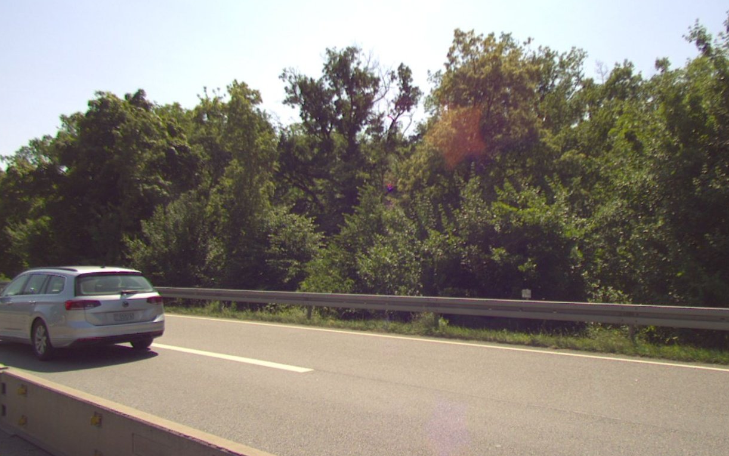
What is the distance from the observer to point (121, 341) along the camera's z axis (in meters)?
7.80

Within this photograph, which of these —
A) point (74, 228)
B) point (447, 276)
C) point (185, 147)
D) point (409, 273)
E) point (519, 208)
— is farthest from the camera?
point (185, 147)

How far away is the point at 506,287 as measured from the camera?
48.0 feet

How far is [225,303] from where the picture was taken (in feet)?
28.2

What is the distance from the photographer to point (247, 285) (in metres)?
23.3

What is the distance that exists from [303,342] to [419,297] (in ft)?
14.6

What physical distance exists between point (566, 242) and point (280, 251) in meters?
13.0

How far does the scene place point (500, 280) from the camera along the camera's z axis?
587 inches

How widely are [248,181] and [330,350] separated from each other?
54.3 feet

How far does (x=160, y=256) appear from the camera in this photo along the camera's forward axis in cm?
2528

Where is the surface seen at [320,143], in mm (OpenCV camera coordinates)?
(-2667, -4952, 36415)

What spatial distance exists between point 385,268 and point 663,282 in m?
6.81

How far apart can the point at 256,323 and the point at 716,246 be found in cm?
1038

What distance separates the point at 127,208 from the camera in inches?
1267

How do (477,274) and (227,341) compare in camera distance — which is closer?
(227,341)

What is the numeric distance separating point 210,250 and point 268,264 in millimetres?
4068

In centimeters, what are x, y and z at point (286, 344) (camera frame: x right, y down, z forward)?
(-147, 211, 1110)

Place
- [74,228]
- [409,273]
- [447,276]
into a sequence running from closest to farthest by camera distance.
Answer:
[447,276] < [409,273] < [74,228]

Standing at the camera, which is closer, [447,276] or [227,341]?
[227,341]

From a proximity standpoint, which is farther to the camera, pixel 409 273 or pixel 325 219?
pixel 325 219

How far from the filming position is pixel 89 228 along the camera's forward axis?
34.9 m

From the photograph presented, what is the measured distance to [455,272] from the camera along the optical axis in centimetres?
1491

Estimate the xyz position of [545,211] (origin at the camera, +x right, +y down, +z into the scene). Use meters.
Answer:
(4.14, -0.36, 13.51)
